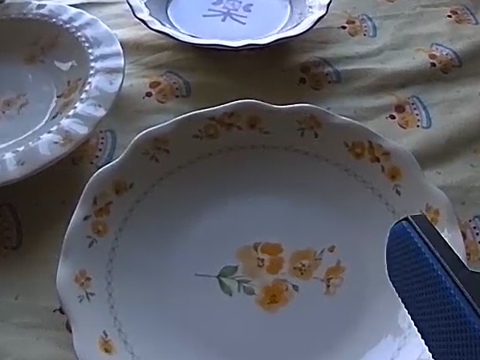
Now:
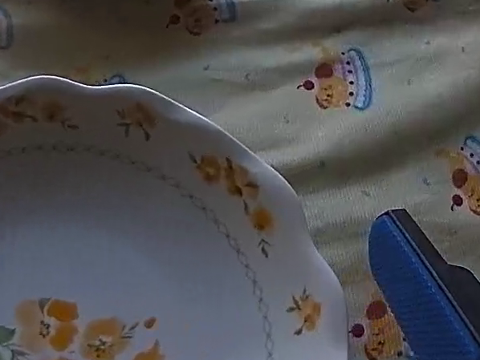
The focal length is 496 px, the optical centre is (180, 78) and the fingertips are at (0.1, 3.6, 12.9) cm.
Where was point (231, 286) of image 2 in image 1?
[379, 218]
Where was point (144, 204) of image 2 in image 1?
[316, 178]
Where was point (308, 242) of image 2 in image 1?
[424, 179]
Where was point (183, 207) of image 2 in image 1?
[341, 177]
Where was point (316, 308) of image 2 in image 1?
[436, 213]
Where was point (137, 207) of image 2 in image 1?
[311, 180]
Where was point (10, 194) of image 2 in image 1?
[221, 177]
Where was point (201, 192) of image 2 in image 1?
[353, 165]
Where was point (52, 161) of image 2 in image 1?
[251, 155]
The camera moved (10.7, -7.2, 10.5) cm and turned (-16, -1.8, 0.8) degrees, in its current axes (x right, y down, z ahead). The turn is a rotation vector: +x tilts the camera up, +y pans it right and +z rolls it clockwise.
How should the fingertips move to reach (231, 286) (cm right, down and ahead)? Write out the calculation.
In image 1: (379, 218)
Lens distortion: noticeable, but triangulation still works here
With the camera's turn undone = (379, 218) rotated by (16, 1.8, -0.8) degrees = (391, 74)
Parallax in y = 74 - 286 = -212 px
Pixels from centre = 74 - 78 = -4 px
Depth = (focal length * move down - pixels from centre * move ahead) / parallax = (496 * (-7.2) - (-4) * 10.5) / (-212) = (-3571.2 - (-42)) / (-212) = -3529.2 / (-212) = 16.6 cm
Right of the camera: about 1.8 cm
Down from the camera: about 7.5 cm
Offset = (right, down, depth) - fingertips = (1.8, 7.5, 16.6) - (0.1, 3.6, 12.9) = (1.7, 3.9, 3.7) cm
Between the fingers? no
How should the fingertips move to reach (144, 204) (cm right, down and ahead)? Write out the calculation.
In image 1: (316, 178)
Lens distortion: small
With the camera's turn undone = (316, 178) rotated by (16, 1.8, -0.8) degrees = (331, 36)
Parallax in x = 331 - 144 = 187 px
Pixels from centre = 331 - 180 = 151 px
Depth = (focal length * move right - pixels from centre * move ahead) / parallax = (496 * 10.7 - 151 * 10.5) / 187 = (5307.2 - 1585.5) / 187 = 3721.7 / 187 = 19.9 cm
Right of the camera: about -1.5 cm
Down from the camera: about 5.2 cm
Offset = (right, down, depth) - fingertips = (-1.5, 5.2, 19.9) - (0.1, 3.6, 12.9) = (-1.6, 1.6, 7.0) cm
Between the fingers? no
